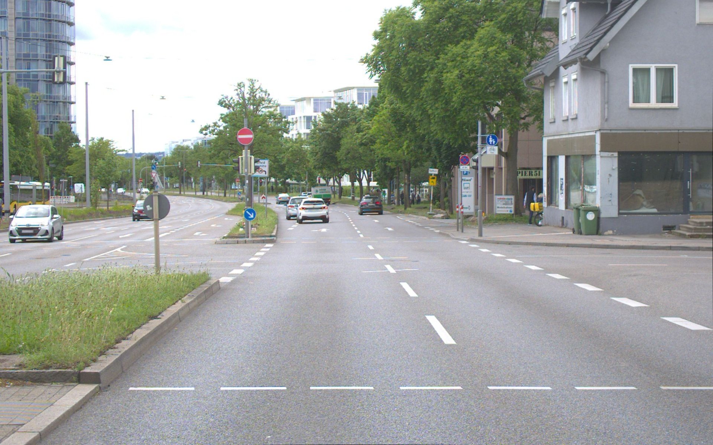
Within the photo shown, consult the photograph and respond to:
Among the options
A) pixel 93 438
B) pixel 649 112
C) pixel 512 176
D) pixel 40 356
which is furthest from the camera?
pixel 512 176

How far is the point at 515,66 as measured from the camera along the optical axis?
57838 mm

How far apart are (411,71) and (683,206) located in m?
21.4

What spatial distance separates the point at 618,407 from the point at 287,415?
2430 millimetres

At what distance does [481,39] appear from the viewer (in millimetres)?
60166

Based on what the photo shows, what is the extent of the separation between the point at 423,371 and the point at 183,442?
3714 millimetres

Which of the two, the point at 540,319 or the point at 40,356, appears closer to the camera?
the point at 40,356

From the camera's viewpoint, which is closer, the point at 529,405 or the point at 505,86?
the point at 529,405

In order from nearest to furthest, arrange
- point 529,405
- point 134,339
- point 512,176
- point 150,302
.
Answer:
point 529,405, point 134,339, point 150,302, point 512,176

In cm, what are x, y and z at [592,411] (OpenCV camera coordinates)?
(173, 140, 921)

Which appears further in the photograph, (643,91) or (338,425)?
(643,91)

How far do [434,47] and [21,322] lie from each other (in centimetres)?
5047

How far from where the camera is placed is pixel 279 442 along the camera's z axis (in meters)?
8.02

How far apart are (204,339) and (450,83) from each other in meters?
47.8

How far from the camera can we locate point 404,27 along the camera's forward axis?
6188 centimetres

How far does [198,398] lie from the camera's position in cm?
965

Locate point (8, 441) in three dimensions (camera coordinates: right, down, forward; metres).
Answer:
(-2.08, 1.34, 7.66)

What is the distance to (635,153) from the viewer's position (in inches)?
1723

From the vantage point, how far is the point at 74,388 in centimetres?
963

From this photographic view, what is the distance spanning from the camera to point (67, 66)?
41983 millimetres

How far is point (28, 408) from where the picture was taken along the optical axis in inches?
347

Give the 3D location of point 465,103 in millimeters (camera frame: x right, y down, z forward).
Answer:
(5143, -5228, 58525)

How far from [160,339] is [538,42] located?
49078mm
